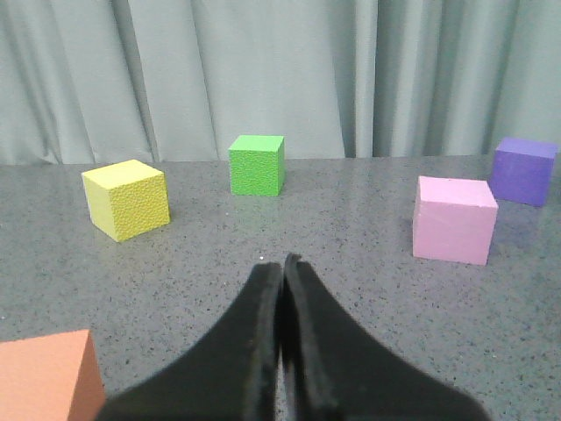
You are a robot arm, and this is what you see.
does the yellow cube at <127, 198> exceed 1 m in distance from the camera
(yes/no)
no

